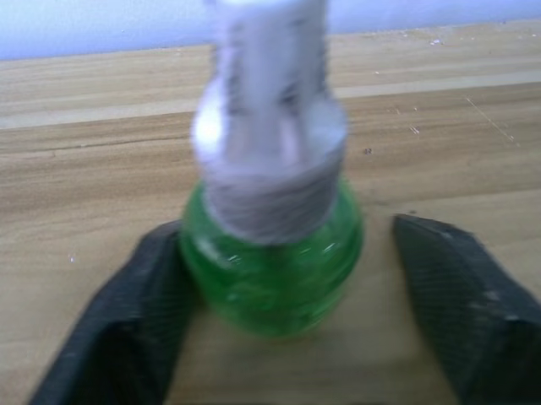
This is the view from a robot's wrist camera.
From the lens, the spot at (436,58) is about 17.7cm away.
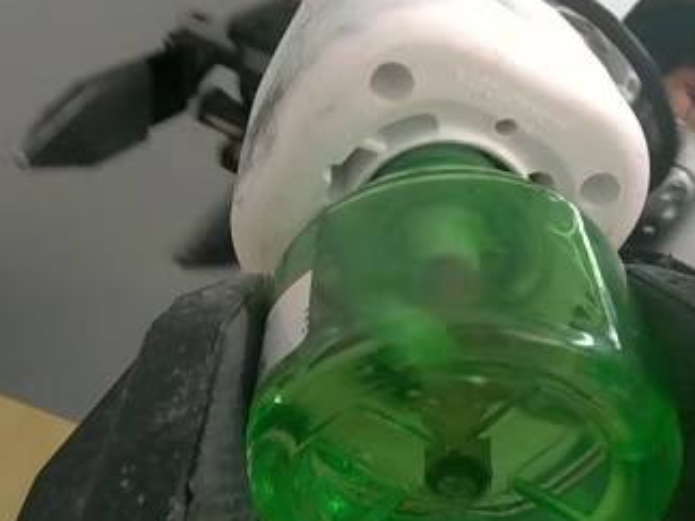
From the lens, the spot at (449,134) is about 10.4cm away.
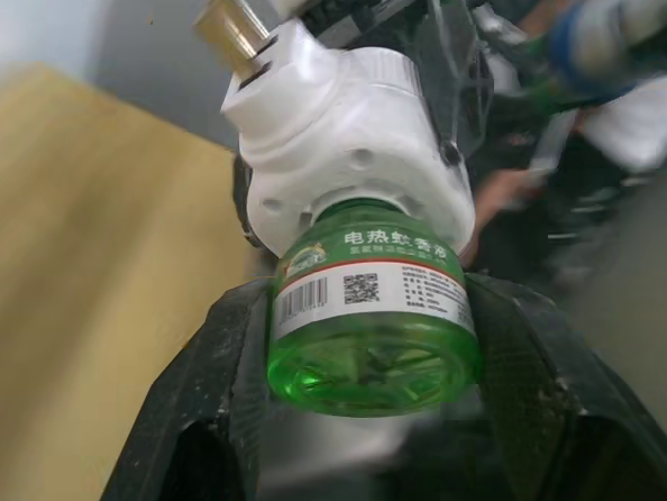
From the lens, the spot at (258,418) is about 7.5cm away.
